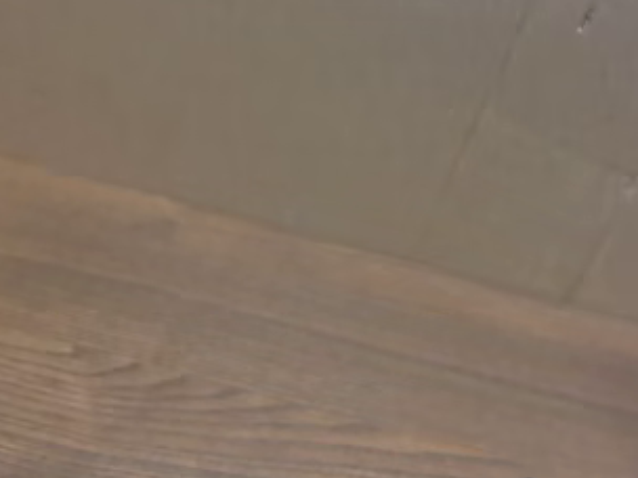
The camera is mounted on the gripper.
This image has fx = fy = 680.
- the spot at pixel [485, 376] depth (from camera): 0.508 m
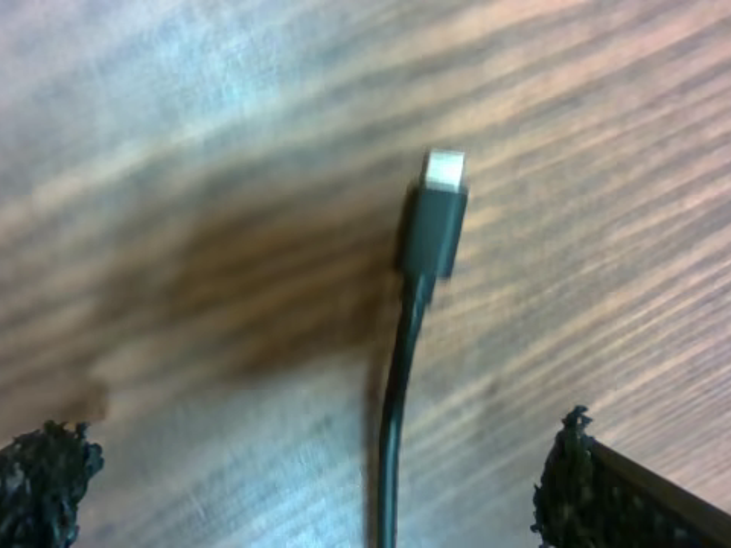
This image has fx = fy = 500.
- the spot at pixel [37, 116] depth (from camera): 0.093 m
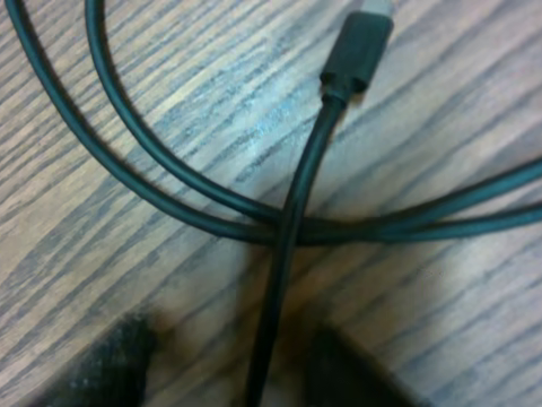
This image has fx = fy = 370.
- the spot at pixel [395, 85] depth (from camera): 0.103 m
